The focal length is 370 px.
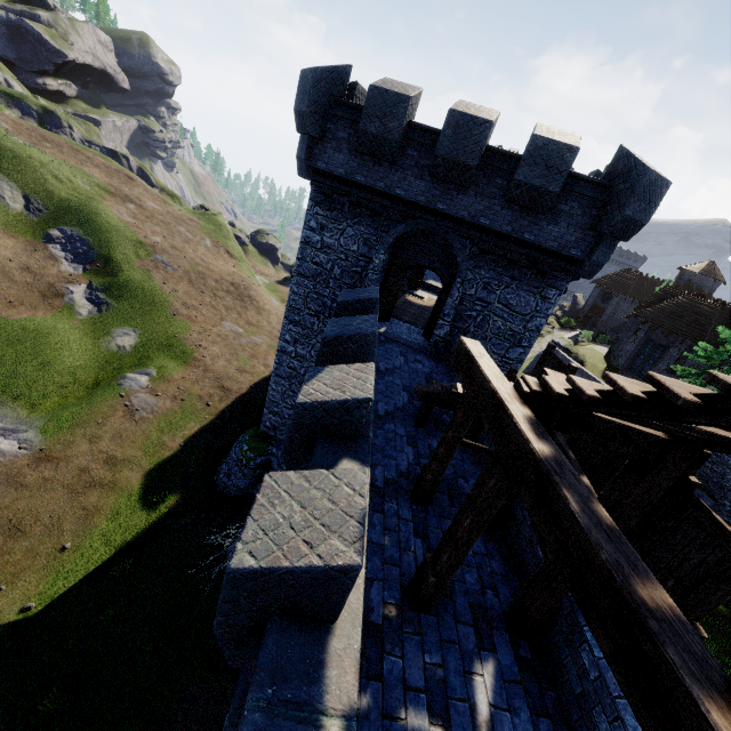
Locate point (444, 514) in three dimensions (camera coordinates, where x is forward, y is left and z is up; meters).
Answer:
(7.10, -1.54, -2.89)

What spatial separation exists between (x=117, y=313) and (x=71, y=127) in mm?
39993

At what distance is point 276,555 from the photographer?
3598 millimetres

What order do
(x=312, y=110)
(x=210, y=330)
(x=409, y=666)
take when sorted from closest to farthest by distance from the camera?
(x=409, y=666), (x=312, y=110), (x=210, y=330)

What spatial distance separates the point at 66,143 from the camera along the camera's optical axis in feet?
138

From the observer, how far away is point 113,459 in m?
18.4

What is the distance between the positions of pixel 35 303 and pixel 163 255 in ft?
37.0

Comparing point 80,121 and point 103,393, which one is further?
point 80,121

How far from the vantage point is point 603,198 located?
10695 millimetres

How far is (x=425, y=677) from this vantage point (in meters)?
4.61

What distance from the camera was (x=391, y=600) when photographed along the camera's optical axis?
209 inches

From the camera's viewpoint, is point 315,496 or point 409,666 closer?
point 315,496

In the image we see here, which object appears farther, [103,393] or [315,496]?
[103,393]

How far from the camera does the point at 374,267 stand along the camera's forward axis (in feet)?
45.3

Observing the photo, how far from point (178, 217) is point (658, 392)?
161ft

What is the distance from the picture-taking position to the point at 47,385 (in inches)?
858

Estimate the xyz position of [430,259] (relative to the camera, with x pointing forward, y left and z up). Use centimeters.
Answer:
(1441, -254, 417)

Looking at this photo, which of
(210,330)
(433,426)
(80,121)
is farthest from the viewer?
(80,121)

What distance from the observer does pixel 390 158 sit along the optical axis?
11.8 m

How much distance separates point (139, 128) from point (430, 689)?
349 ft

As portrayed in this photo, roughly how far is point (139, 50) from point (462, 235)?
10186 cm

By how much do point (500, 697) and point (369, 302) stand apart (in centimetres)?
941

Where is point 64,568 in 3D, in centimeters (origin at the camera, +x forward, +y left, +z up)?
(1417, 1167, -786)
